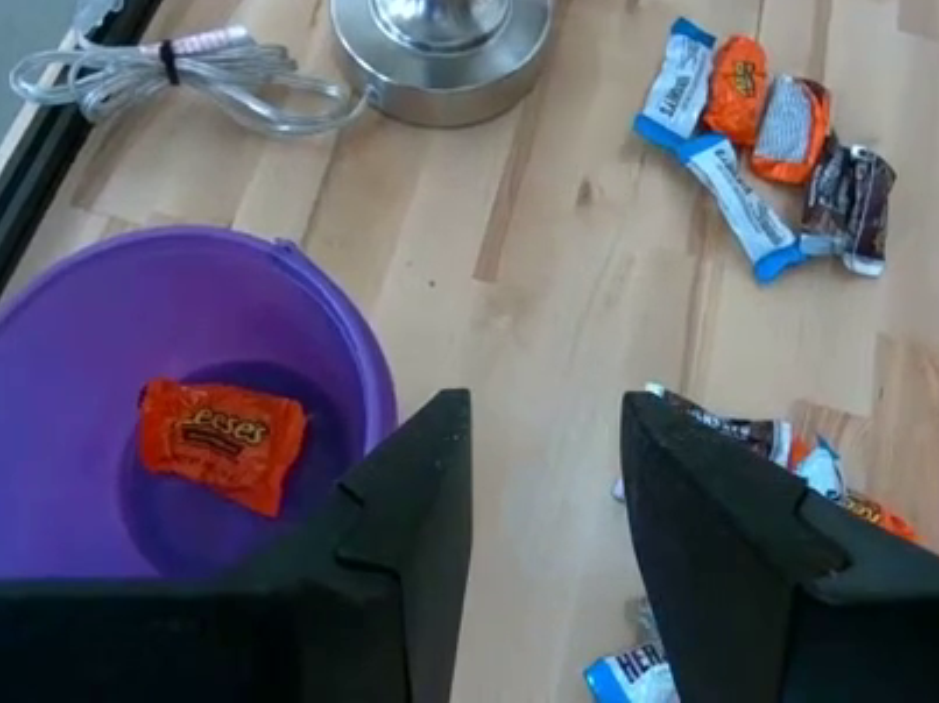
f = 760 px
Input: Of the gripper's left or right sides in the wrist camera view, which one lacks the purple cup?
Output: right
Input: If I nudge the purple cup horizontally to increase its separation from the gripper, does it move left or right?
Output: left
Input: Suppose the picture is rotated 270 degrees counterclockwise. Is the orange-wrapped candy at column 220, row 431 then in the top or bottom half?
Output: top
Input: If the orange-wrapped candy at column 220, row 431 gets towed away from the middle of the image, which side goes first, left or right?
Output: left
